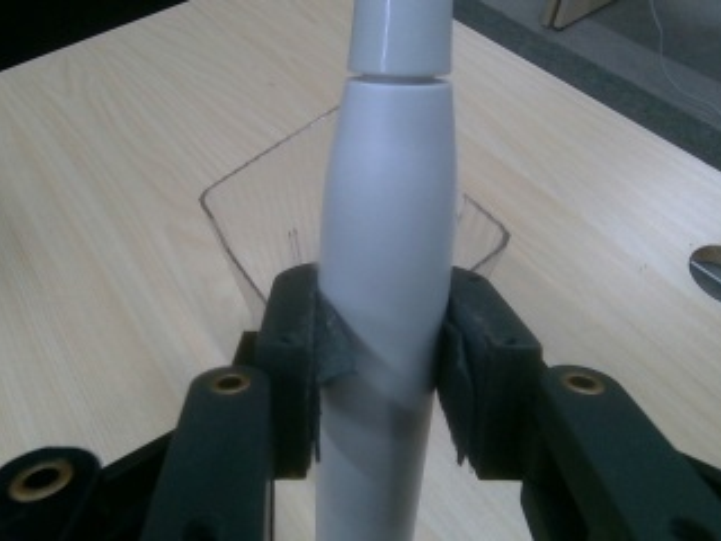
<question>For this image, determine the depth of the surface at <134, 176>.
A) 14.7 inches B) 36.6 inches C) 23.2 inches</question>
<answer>A</answer>
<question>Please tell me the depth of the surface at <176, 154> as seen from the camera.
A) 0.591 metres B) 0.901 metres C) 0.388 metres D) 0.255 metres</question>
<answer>C</answer>
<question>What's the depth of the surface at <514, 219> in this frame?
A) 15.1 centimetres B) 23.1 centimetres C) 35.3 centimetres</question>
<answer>C</answer>
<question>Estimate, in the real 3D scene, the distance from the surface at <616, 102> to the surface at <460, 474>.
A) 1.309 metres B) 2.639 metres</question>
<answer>A</answer>
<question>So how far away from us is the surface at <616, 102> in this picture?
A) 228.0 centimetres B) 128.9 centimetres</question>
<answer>B</answer>
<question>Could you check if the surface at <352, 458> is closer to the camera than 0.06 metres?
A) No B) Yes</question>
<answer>A</answer>
